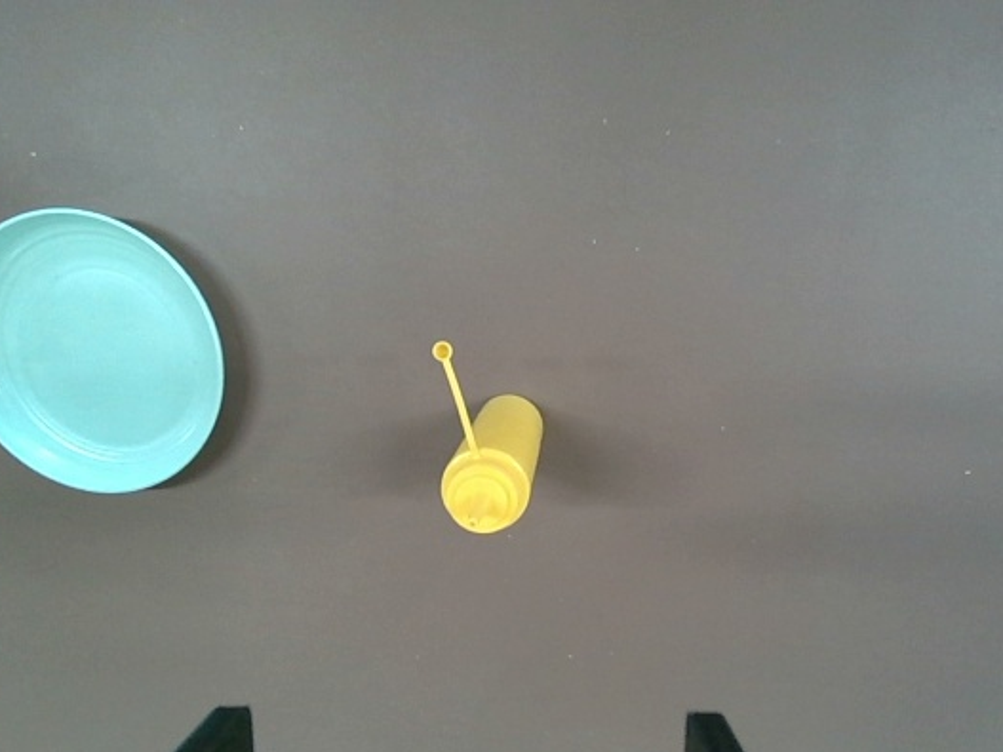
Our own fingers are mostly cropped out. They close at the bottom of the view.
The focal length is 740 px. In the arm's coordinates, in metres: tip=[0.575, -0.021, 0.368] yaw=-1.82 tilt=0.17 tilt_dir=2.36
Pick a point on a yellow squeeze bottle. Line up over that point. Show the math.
Yellow squeeze bottle: pixel (491, 467)
Spot straight below the gripper: (548, 408)
Error right in the image ≈ -0.022 m
Error up in the image ≈ -0.003 m
Image right, in the arm's axes = (cos(yaw), sin(yaw)) = (cos(-1.82), sin(-1.82)) = (-0.247, -0.969)
Image up, in the arm's axes = (-sin(yaw), cos(yaw)) = (0.969, -0.247)
Move = error right × image right + error up × image up = -0.022 × (-0.247, -0.969) + (-0.003) × (0.969, -0.247) = (0.003, 0.022) m
New position = tip + move = (0.575, -0.021) + (0.003, 0.022) = (0.578, 0.001) m
Distance to move = √(0.003² + 0.022²) = 0.022 m
Lined up before moving (within 0.02 m)? 0.022 ≥ 0.02, so no
